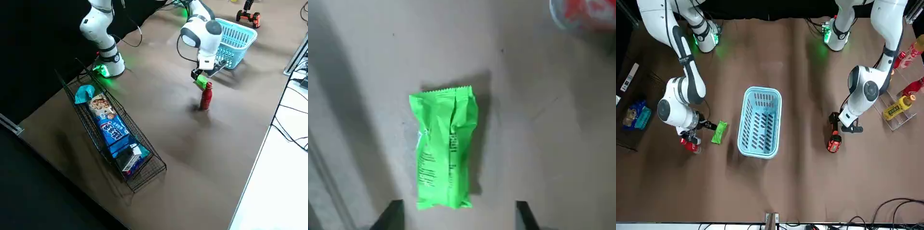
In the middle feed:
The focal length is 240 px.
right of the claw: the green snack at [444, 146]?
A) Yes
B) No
B) No
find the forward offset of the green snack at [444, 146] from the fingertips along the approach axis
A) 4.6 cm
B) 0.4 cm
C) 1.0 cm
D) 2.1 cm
A) 4.6 cm
